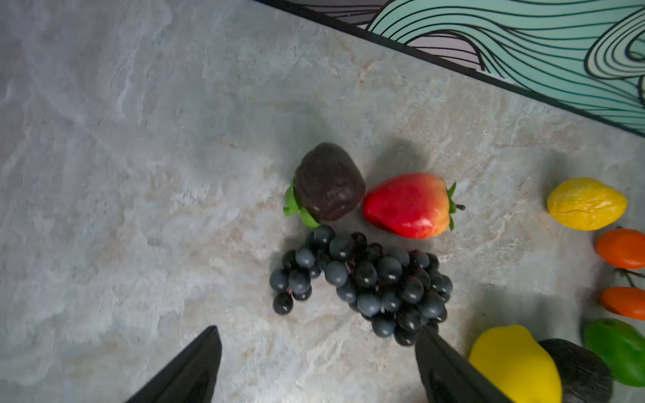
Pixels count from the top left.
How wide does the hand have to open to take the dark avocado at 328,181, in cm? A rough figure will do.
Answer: 5 cm
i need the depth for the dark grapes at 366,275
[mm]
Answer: 169 mm
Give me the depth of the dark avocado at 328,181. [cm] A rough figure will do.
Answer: 17 cm
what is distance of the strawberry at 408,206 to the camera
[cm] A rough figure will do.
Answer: 19 cm
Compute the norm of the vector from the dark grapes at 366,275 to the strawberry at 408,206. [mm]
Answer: 67 mm
